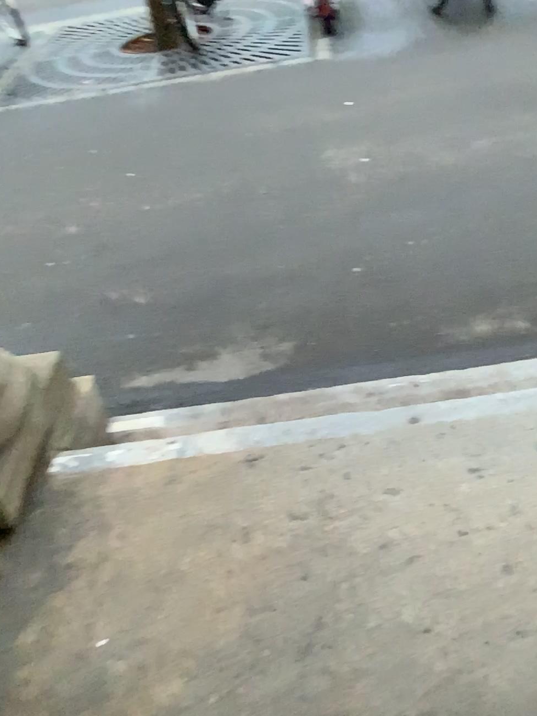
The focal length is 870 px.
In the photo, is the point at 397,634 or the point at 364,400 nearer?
the point at 397,634

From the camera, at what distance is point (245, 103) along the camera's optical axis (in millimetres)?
4875

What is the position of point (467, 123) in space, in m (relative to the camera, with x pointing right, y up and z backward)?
(0.91, 1.07, -4.04)

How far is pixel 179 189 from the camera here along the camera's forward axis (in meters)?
3.97

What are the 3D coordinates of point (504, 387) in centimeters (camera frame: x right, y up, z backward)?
(58, -7, -213)

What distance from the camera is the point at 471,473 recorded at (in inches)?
70.9

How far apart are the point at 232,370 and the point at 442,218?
3.76ft

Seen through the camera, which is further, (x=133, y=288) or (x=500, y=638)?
(x=133, y=288)

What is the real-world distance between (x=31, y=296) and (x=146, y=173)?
3.81 feet

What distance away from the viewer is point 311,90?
4.85 meters

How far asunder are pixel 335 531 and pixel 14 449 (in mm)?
817

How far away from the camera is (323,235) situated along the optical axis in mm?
3342

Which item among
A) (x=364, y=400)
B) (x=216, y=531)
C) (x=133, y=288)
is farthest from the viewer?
(x=133, y=288)

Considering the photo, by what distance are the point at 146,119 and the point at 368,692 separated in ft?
13.4

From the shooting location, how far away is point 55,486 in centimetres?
204

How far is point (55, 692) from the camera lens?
1.54 meters

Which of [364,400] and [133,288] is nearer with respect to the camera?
[364,400]

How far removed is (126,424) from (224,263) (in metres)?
1.01

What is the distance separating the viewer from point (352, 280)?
9.85ft

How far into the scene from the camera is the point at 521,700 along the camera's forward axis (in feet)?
4.42

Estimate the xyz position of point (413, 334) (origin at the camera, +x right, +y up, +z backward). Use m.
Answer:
(0.44, 0.07, -2.63)

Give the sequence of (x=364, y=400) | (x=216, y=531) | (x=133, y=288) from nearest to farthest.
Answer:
(x=216, y=531) < (x=364, y=400) < (x=133, y=288)

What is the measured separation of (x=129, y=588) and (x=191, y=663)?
0.80 feet
